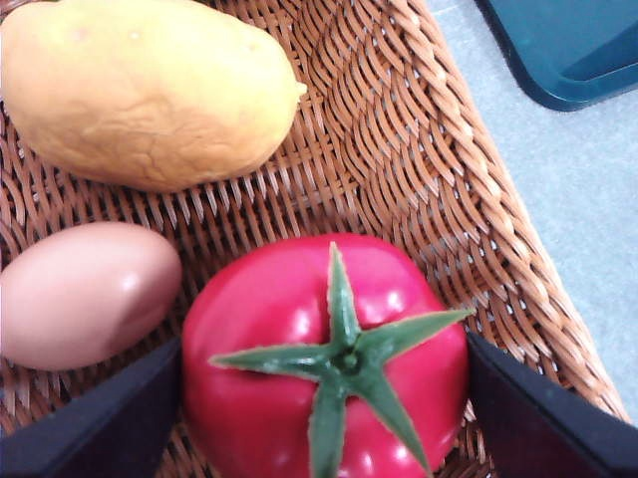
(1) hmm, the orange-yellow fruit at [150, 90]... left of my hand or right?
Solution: left
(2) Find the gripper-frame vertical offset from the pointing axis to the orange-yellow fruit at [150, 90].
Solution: 65 mm up
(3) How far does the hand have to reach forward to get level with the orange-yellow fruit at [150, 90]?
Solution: 35 mm
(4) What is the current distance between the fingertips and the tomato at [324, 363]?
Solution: 27 mm
